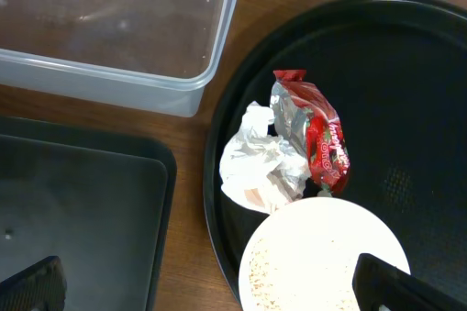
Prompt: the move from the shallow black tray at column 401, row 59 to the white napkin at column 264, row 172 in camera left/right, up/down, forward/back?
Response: 15.0 centimetres left, 11.3 centimetres down and 6.3 centimetres back

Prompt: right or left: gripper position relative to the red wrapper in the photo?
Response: left

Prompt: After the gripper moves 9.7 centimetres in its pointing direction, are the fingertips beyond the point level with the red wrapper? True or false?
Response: false

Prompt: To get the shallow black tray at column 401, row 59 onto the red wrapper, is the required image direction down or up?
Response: down

